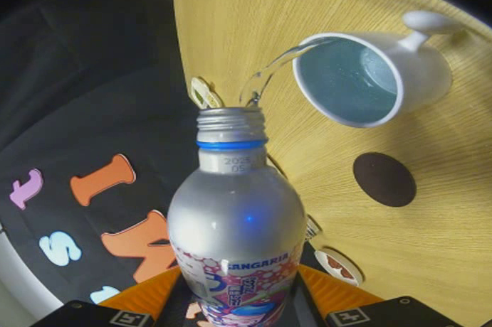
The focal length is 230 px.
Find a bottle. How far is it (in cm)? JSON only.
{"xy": [235, 214], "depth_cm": 8.1}
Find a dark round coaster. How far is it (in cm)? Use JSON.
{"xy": [384, 176], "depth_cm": 20.0}
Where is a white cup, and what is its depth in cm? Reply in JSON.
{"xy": [371, 75], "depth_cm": 12.6}
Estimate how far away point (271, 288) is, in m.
0.10
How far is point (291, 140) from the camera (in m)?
0.31
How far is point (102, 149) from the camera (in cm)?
63.5
